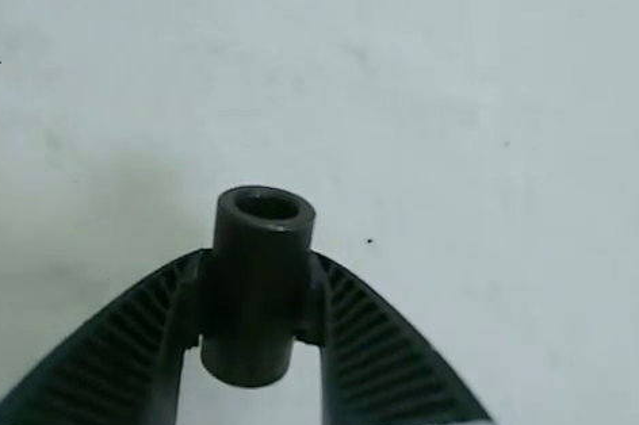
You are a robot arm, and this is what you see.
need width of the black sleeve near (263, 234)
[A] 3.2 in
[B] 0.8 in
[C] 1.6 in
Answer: [B]
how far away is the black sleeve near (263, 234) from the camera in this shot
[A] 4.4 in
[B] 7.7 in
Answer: [A]
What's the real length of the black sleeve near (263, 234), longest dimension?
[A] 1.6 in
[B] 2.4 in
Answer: [A]
